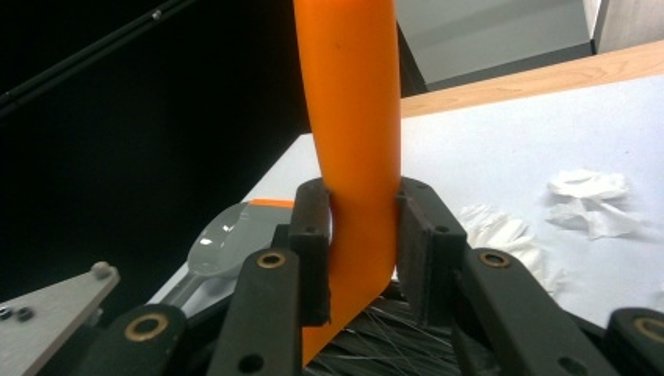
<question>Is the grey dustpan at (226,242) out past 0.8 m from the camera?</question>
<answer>No</answer>
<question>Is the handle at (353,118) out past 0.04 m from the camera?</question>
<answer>Yes</answer>
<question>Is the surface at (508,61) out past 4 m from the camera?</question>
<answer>No</answer>
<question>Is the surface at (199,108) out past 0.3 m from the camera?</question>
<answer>Yes</answer>
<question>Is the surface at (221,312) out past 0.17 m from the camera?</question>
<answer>No</answer>
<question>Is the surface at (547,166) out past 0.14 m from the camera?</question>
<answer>Yes</answer>
